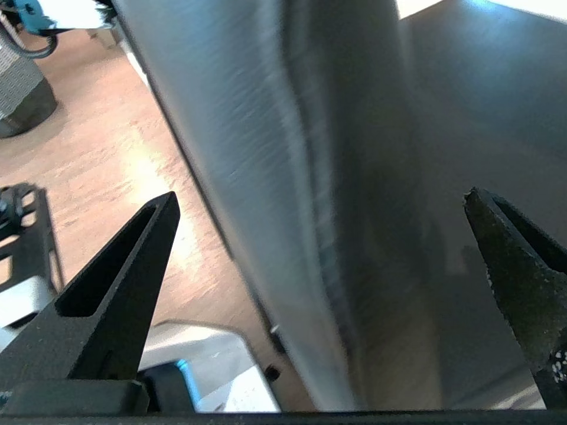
Q: Depth estimate for the spot at pixel (254, 314), please.
A: The camera is 85.9 cm from the spot at pixel (254, 314).
Q: Kindly provide the distance between the spot at pixel (263, 333) and the spot at pixel (541, 262).
A: My estimate is 79.0 cm.
Q: What distance is there between the spot at pixel (59, 90) and the spot at pixel (101, 119)?
A: roughly 50.9 cm
